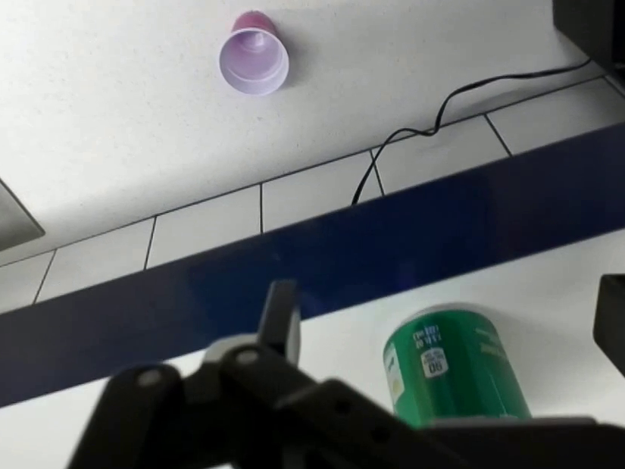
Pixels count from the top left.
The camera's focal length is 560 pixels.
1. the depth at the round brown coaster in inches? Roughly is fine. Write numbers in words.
Not found
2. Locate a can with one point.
[455, 363]
